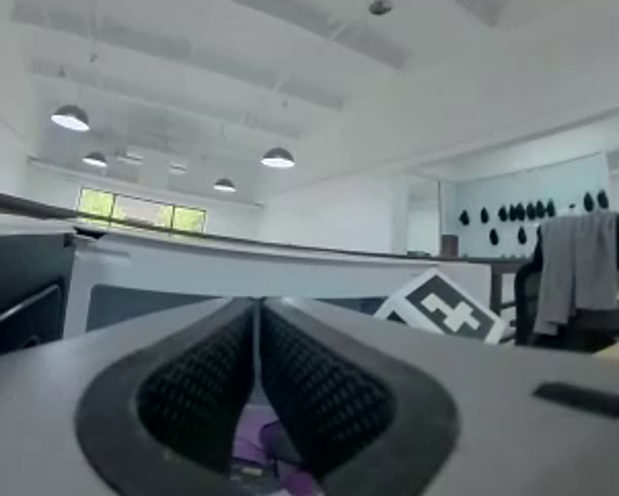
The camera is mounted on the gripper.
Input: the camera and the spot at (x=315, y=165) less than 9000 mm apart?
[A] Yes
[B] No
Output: A
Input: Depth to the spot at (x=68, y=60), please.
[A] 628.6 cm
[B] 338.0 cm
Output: B
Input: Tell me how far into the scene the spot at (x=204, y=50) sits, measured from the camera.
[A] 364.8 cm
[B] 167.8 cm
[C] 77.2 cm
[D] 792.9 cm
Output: A
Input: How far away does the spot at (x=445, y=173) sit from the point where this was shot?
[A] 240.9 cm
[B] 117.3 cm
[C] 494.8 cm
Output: C
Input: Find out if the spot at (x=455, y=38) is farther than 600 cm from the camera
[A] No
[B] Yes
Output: A
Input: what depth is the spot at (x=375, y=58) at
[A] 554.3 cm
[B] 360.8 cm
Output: B
